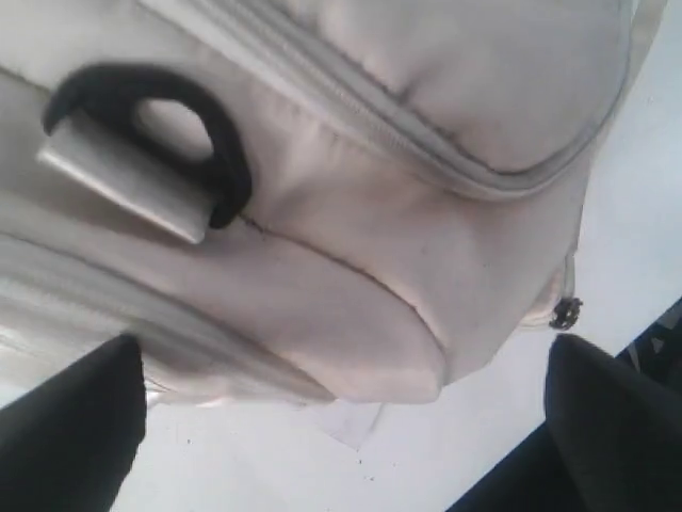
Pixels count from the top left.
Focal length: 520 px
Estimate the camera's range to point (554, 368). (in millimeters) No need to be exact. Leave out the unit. 116
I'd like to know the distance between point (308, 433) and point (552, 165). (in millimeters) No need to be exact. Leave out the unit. 233
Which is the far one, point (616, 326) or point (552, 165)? point (616, 326)
